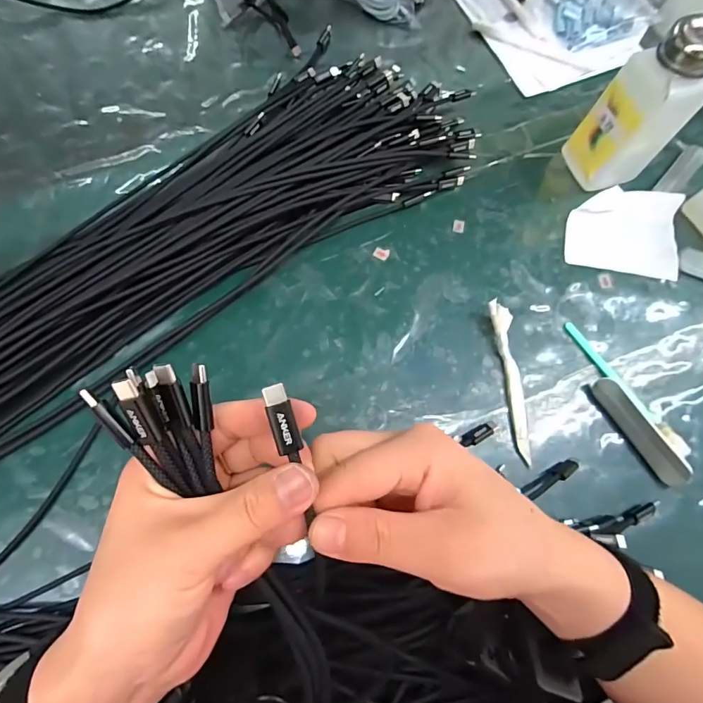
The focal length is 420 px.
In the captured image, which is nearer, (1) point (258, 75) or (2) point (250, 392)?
(2) point (250, 392)

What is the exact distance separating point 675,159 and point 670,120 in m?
0.090

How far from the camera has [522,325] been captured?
1.140 ft

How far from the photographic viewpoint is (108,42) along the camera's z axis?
425mm

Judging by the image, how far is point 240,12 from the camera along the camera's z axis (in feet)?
1.429

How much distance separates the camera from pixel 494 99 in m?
0.419

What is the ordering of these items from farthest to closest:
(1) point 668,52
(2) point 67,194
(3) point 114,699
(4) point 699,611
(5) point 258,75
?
1. (5) point 258,75
2. (2) point 67,194
3. (1) point 668,52
4. (4) point 699,611
5. (3) point 114,699

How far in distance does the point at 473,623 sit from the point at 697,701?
0.109 m

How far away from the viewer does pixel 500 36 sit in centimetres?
44.4

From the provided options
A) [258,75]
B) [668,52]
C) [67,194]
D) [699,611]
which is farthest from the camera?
[258,75]

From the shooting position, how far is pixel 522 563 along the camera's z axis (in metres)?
0.168

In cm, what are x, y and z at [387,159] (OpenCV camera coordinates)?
(3.1, -17.1, 36.9)

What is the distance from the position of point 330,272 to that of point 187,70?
0.891ft

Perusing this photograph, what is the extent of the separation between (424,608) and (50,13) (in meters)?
0.664

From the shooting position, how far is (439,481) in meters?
0.169

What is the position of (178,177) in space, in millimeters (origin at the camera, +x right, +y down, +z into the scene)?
(-154, -155, 361)

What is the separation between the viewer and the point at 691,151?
400 millimetres

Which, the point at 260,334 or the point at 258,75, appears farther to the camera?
the point at 258,75

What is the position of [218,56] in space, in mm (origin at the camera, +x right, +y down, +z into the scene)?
(-142, -315, 432)

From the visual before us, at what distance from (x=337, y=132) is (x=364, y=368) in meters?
0.212

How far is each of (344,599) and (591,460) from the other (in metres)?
0.202

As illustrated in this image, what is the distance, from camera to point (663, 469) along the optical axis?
0.313m

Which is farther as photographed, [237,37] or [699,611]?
[237,37]
